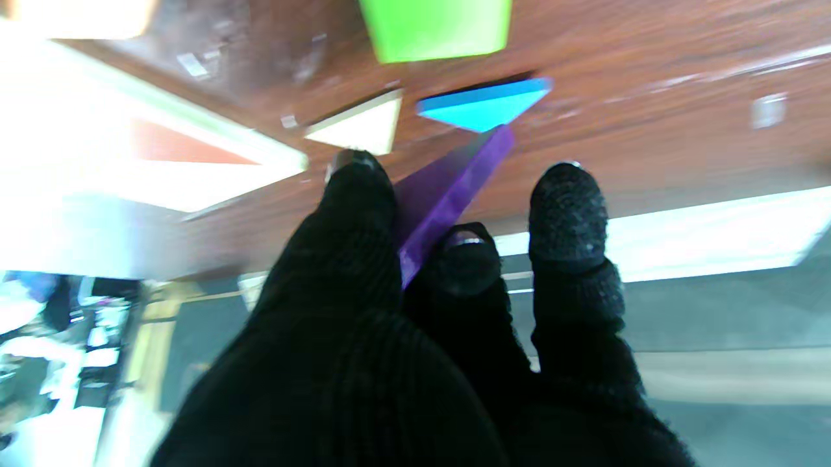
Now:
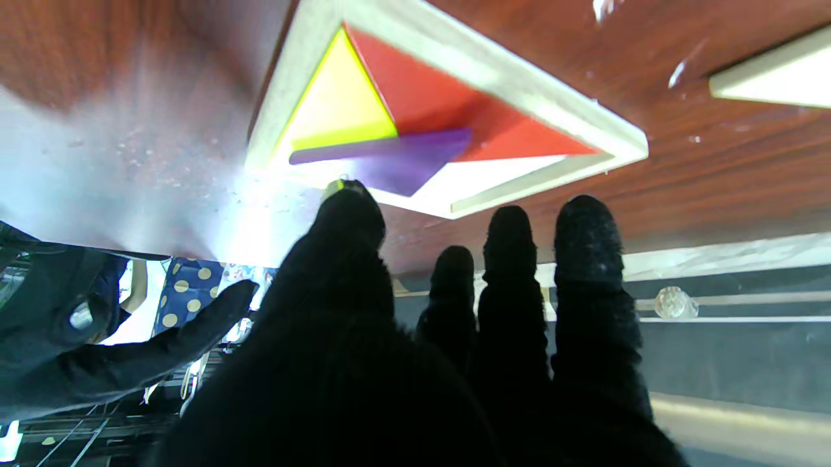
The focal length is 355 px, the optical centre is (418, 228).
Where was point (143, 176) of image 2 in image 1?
out of view
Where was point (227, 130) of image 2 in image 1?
out of view
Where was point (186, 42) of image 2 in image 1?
out of view
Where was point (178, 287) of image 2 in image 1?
out of view
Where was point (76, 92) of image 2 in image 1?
out of view
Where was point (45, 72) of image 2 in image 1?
out of view
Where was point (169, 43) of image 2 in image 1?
out of view
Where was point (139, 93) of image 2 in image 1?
out of view
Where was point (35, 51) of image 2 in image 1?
out of view
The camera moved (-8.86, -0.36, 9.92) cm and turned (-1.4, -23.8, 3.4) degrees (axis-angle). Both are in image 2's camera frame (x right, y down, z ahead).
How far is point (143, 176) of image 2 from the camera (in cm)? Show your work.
In image 1: out of view, so can't triangulate
Estimated depth ≈ 22.7 cm
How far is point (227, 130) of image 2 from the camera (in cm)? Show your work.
In image 1: out of view, so can't triangulate
Estimated depth ≈ 17.0 cm
